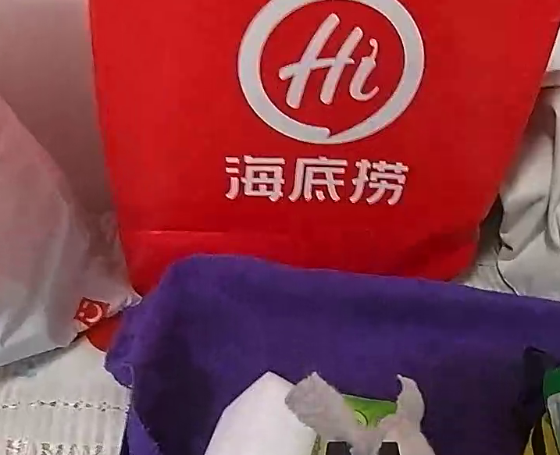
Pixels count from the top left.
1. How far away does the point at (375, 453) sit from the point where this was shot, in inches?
Close to 4 in.
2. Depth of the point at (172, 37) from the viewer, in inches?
About 8 in from the camera.
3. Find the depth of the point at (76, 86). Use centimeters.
31 cm.
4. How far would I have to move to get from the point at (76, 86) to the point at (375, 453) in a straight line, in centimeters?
It's about 31 cm.
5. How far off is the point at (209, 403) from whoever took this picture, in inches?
Close to 9 in.
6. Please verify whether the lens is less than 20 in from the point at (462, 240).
Yep.
